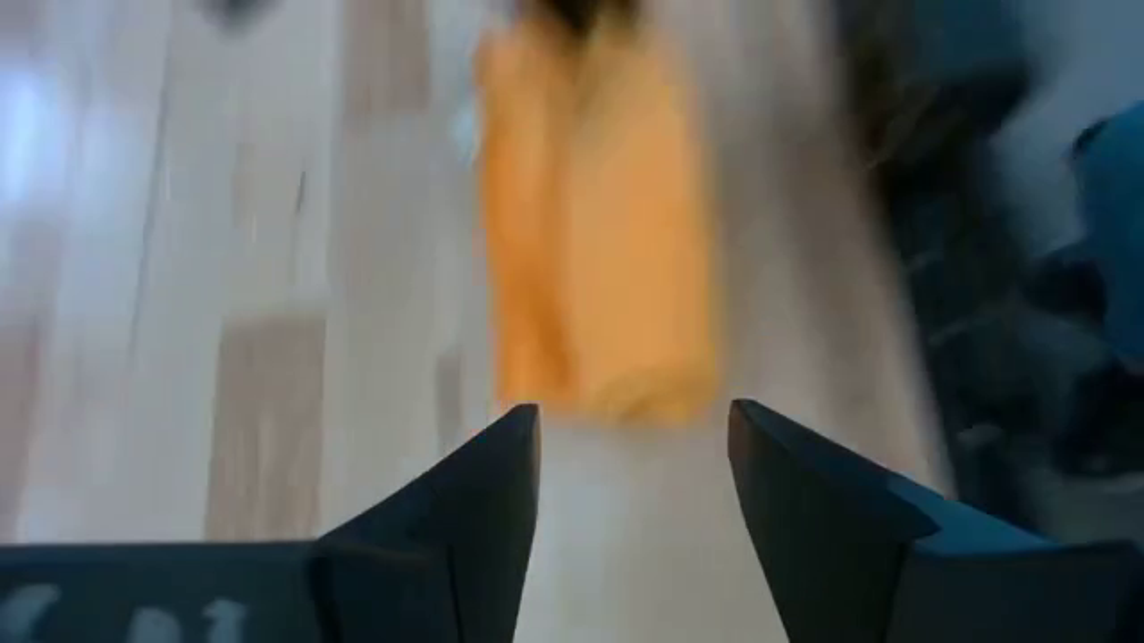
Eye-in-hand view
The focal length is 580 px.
[request] width of the orange towel?
[reply] About 7.2 cm
